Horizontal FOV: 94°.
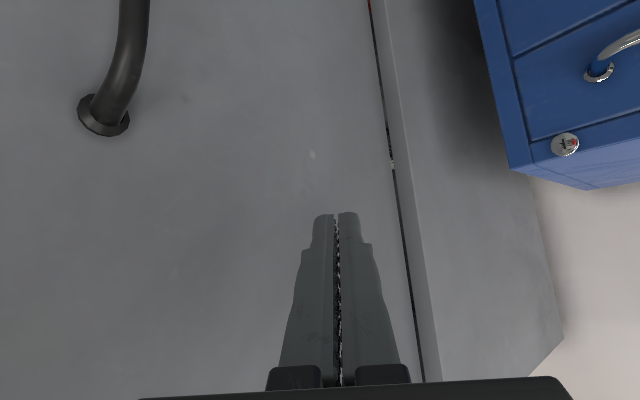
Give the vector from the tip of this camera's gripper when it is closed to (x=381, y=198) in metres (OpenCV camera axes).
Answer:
(0.060, -0.017, 0.172)

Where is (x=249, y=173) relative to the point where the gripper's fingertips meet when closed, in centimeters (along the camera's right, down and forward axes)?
(-5.8, -3.3, 3.5)

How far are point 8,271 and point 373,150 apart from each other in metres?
0.307

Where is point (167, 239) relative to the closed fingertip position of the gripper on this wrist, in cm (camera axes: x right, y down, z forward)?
(-8.8, 0.5, -1.3)

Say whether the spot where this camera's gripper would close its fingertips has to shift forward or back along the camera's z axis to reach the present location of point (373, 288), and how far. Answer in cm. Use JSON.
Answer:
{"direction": "back", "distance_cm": 6.9}

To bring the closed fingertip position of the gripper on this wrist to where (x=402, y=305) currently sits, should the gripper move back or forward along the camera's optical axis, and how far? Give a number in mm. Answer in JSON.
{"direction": "forward", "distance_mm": 162}

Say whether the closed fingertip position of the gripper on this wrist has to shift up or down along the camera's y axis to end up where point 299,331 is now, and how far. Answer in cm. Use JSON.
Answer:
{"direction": "down", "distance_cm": 2.2}

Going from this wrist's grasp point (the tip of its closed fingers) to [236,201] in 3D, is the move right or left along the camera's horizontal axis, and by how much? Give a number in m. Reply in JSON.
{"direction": "left", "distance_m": 0.063}

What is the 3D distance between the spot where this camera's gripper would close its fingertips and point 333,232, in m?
0.025

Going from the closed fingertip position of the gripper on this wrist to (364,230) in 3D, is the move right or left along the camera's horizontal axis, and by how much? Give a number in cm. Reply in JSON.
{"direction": "right", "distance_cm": 3.5}

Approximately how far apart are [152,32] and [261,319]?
0.591ft

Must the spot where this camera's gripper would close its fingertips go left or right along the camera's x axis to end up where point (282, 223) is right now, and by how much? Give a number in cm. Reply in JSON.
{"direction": "left", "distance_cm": 3.7}

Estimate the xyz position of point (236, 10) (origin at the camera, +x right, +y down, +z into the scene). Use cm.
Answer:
(-6.2, -14.0, 22.2)

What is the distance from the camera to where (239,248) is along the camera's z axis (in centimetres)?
18.5

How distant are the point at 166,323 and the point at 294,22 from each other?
26.3cm

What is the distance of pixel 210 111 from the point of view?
0.188 meters

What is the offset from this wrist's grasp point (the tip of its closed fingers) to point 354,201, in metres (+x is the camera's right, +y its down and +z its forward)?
(0.024, -0.014, 0.128)

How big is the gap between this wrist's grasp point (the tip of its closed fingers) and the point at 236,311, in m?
0.078

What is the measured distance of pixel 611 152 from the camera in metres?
0.286

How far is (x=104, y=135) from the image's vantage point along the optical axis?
0.140 metres
